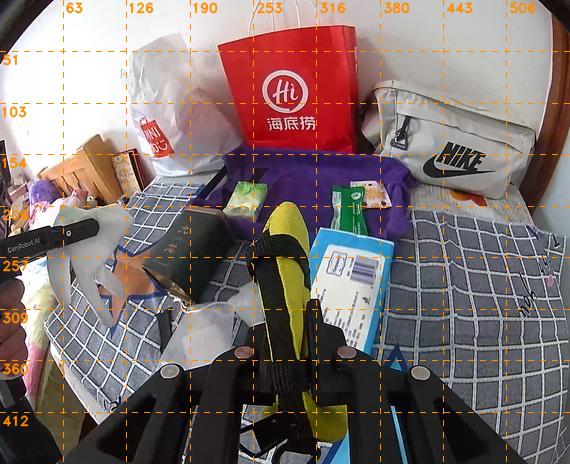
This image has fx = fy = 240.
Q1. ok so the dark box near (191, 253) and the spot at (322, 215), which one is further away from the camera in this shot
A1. spot at (322, 215)

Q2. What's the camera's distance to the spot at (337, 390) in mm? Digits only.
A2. 62

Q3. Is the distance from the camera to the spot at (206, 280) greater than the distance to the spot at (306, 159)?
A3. No.

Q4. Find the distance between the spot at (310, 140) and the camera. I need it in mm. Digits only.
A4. 440

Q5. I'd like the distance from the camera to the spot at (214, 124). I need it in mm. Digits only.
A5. 457

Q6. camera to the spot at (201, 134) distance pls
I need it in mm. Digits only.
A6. 445

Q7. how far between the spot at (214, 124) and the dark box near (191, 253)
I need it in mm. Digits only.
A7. 307

